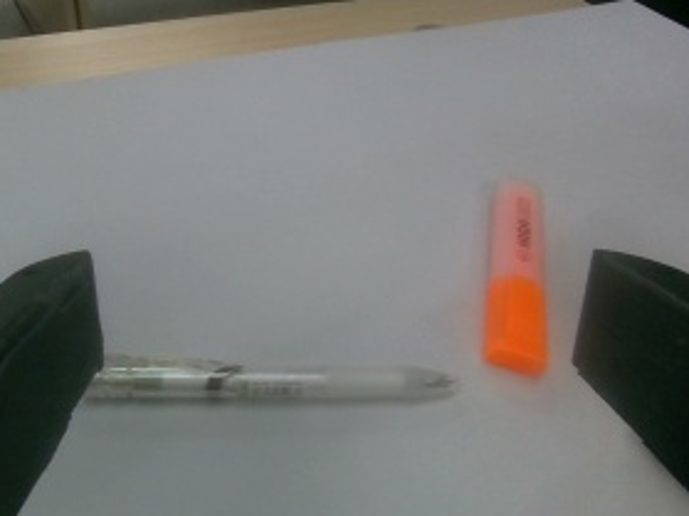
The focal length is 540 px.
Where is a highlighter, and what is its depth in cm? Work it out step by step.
Location: (517, 277)
Edge pixels: (487, 280), (542, 280)
Size in the image = 542 − 487 = 55 px
Real size ≈ 2.3 cm
Depth = focal length × real size / size in the image = 540 × 2.3 / 55 = 22.6 cm
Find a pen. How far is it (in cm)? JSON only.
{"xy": [267, 381], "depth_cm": 19.8}
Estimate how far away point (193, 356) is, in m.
0.205
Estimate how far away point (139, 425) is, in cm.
18.4
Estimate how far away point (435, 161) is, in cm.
31.3
